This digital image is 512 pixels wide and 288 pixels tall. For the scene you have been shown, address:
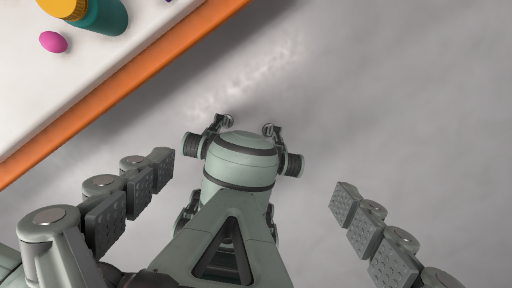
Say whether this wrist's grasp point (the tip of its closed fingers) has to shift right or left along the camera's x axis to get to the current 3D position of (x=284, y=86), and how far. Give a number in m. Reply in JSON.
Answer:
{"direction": "right", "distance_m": 0.173}

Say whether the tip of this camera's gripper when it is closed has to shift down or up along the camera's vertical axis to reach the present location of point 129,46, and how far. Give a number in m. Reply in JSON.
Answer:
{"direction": "up", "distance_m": 0.246}

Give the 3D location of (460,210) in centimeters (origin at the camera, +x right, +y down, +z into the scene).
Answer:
(152.8, 49.7, 152.3)

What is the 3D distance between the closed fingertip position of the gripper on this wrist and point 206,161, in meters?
0.57

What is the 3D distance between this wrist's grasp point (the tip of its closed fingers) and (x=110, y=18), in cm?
45.3

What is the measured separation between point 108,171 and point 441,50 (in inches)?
87.88

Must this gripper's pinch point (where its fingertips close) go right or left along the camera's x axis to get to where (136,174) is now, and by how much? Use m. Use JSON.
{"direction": "left", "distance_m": 0.059}

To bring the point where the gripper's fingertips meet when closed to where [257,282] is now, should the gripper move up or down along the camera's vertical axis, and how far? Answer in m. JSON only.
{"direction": "down", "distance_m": 0.233}

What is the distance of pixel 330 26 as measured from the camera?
3.732ft

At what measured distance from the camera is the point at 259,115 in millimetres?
1294

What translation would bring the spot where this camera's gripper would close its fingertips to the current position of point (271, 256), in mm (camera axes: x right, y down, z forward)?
(34, 218, 294)

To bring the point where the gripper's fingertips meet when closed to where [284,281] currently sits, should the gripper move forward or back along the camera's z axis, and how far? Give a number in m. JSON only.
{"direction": "forward", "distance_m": 0.245}

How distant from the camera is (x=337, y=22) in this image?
3.712 feet

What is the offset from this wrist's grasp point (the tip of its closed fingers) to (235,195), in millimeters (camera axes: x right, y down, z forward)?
(-63, 134, 482)

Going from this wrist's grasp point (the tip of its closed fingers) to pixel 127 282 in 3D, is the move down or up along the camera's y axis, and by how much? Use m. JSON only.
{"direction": "down", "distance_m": 0.197}

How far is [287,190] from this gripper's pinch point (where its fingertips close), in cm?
137.3

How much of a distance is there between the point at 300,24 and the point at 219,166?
0.95 meters

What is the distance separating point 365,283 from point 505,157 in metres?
1.39

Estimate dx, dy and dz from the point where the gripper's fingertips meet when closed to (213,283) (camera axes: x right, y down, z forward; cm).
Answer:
(-7.5, 22.1, 21.3)

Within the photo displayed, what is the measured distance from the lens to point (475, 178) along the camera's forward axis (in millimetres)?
1439
